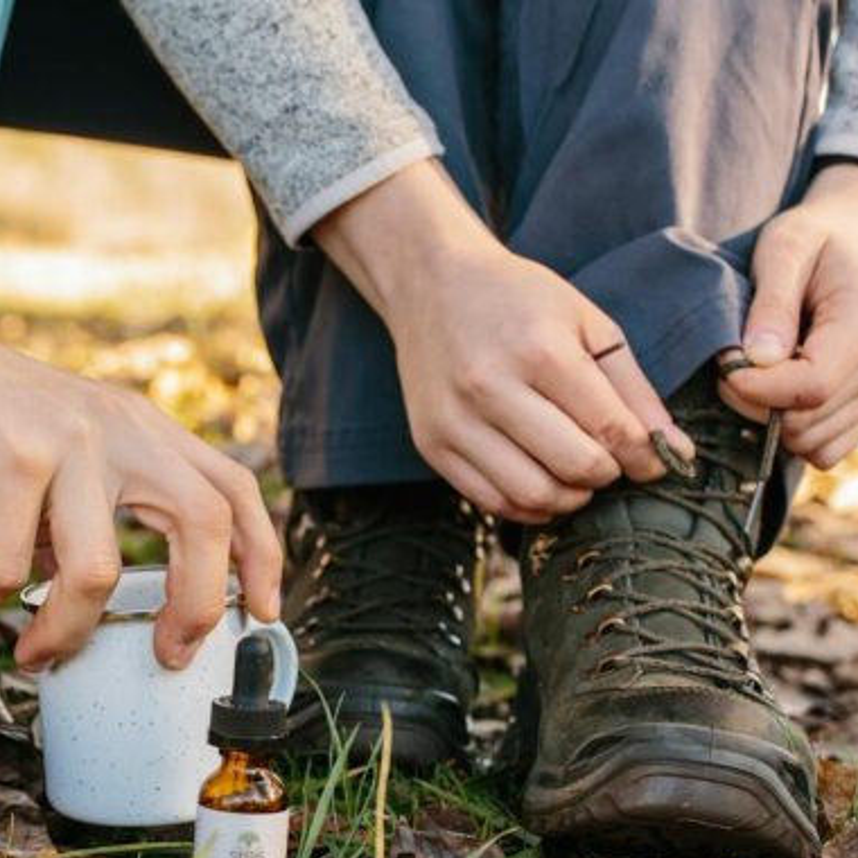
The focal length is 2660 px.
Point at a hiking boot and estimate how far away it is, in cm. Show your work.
Position in the image: (660, 664)
Opposite edges: (673, 854), (678, 394)
Size in pixels = sqrt((678 - 673)**2 + (854 - 394)**2) = 460 px
Physical size ~ 15.7 cm
Depth = focal length * physical size / size in pixels = 2660 * 15.7 / 460 = 90.8 cm
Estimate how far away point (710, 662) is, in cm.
91.0
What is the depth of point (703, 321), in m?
0.929
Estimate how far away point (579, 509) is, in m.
0.949
